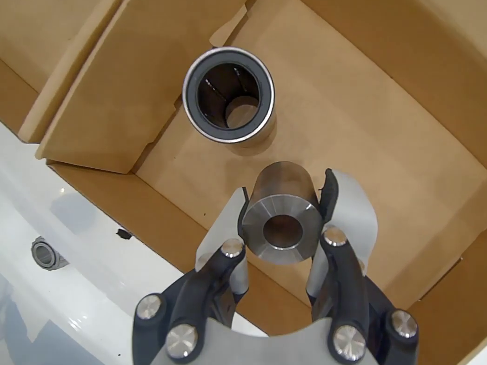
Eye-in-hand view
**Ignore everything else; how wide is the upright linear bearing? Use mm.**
about 50 mm

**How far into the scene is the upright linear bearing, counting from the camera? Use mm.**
about 161 mm

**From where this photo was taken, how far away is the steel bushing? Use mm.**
about 107 mm

